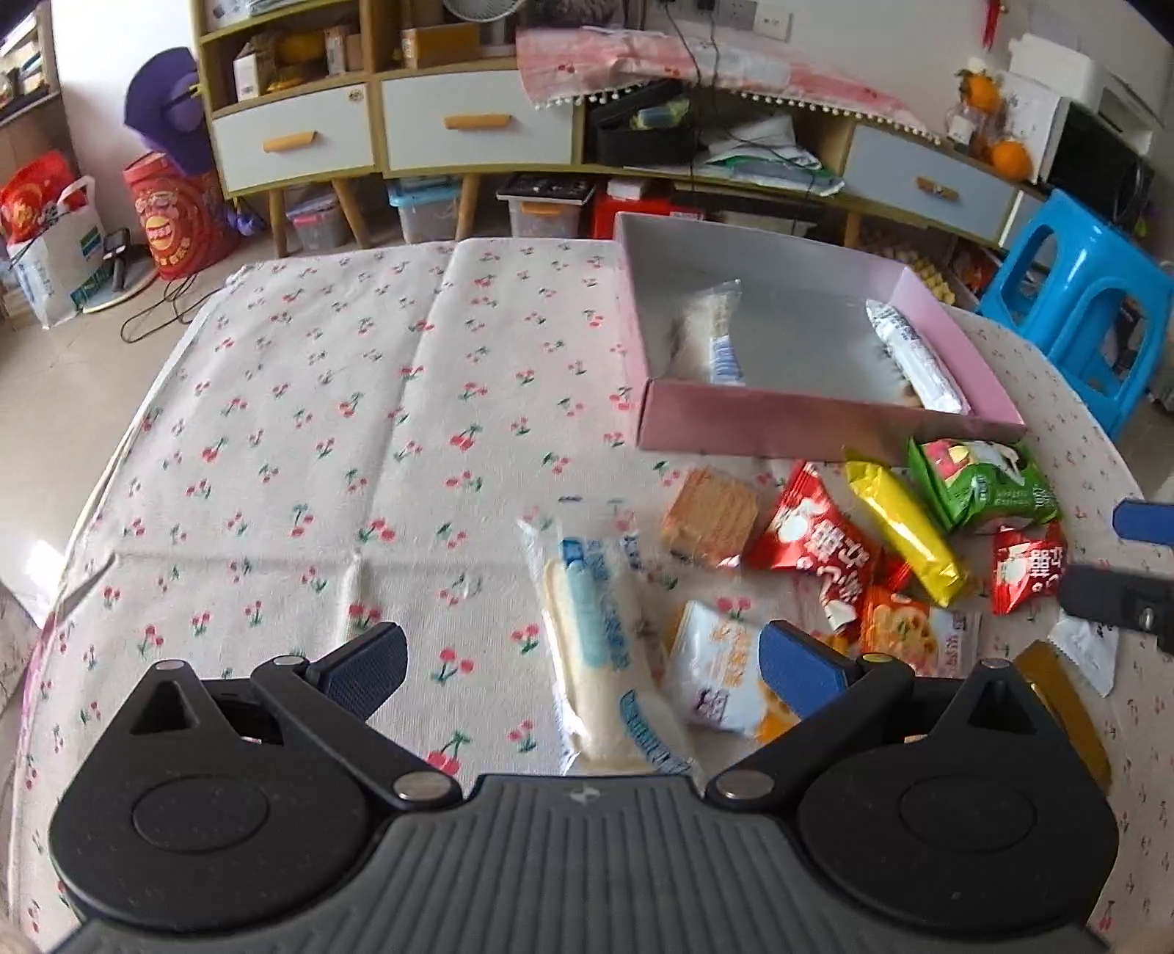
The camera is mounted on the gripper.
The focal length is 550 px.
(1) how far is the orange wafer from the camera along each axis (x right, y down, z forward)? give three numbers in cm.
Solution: [5.3, 0.8, 22.5]
